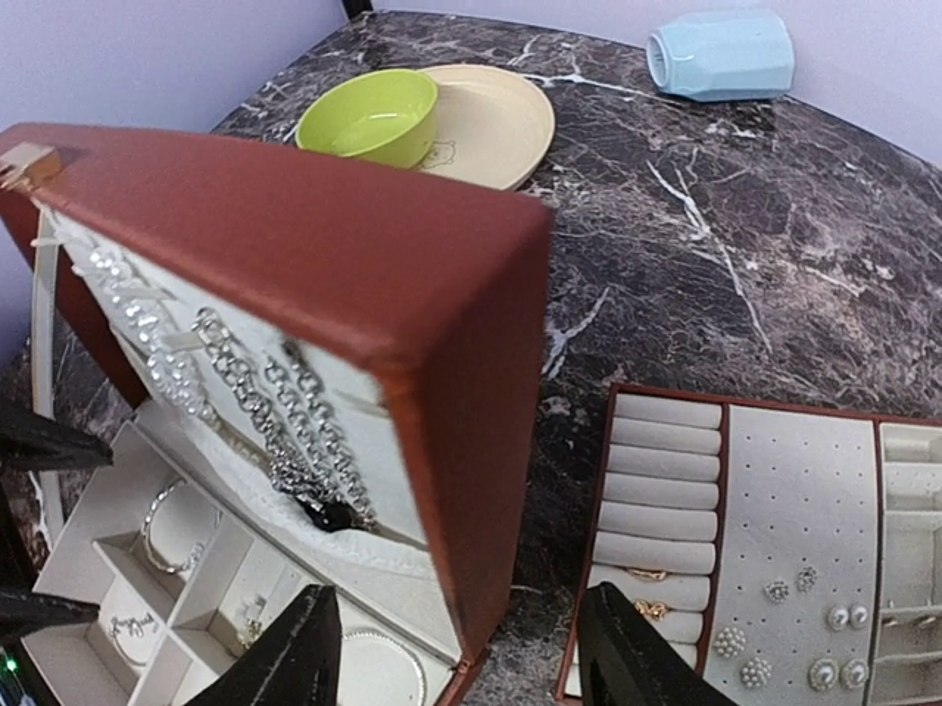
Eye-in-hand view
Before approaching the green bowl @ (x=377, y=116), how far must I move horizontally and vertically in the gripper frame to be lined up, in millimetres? left: 70; up: 100
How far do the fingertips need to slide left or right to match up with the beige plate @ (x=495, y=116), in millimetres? right: 29
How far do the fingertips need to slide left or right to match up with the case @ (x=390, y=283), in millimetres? left: 6
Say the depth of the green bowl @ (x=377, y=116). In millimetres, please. 391
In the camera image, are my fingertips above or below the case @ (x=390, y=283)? below
